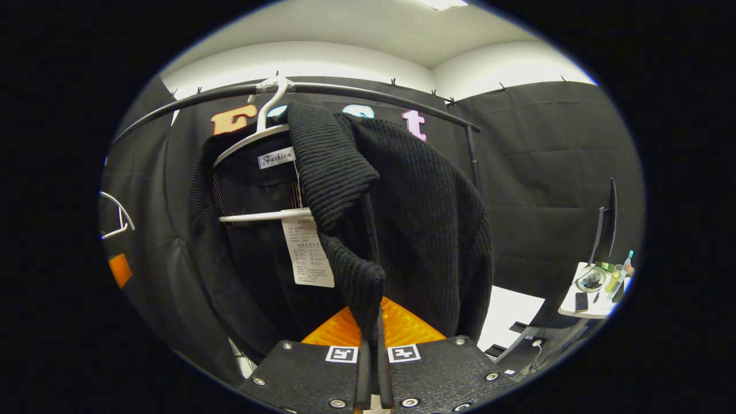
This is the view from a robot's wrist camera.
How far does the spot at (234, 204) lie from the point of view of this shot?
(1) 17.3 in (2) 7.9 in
(2)

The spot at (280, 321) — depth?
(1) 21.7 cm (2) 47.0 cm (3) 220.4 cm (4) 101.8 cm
(1)

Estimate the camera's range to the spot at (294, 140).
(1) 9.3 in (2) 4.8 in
(2)

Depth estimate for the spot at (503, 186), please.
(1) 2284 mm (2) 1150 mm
(2)

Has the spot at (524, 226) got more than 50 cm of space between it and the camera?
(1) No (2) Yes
(2)

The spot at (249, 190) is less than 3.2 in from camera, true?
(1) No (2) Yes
(1)

